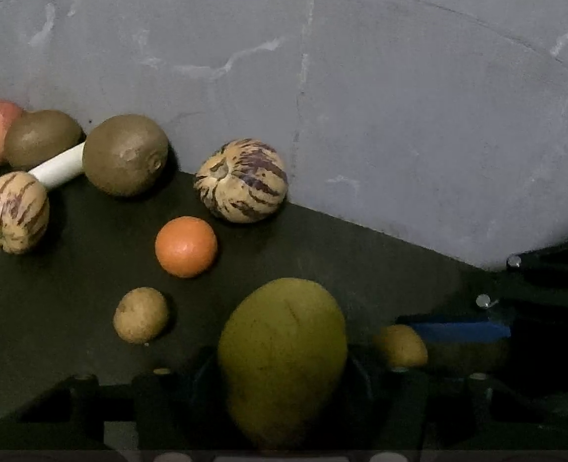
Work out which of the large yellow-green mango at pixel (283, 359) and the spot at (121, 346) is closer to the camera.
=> the large yellow-green mango at pixel (283, 359)
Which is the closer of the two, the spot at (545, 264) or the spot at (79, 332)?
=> the spot at (545, 264)
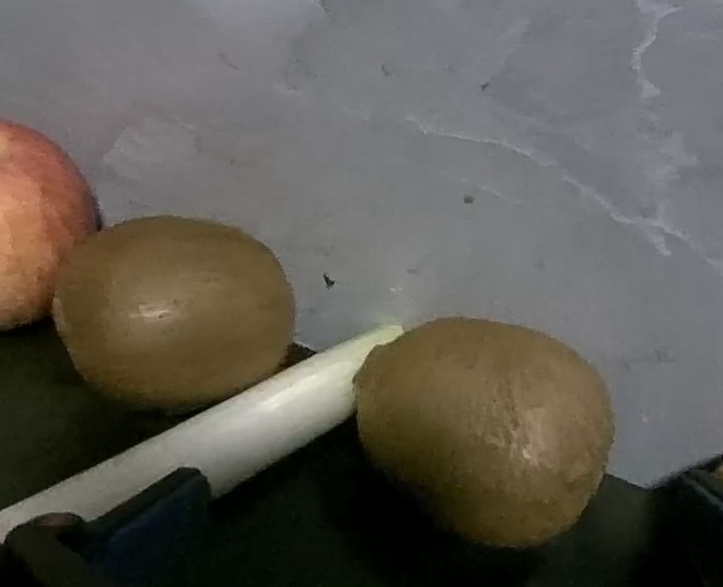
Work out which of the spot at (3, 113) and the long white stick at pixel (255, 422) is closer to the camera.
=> the long white stick at pixel (255, 422)
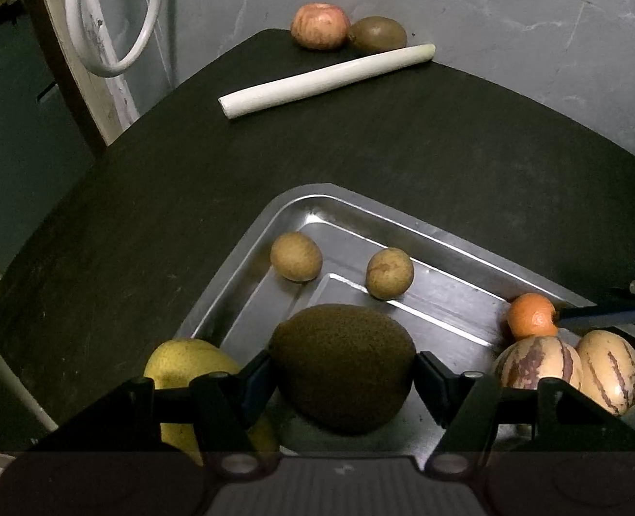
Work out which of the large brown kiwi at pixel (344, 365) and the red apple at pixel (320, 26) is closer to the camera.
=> the large brown kiwi
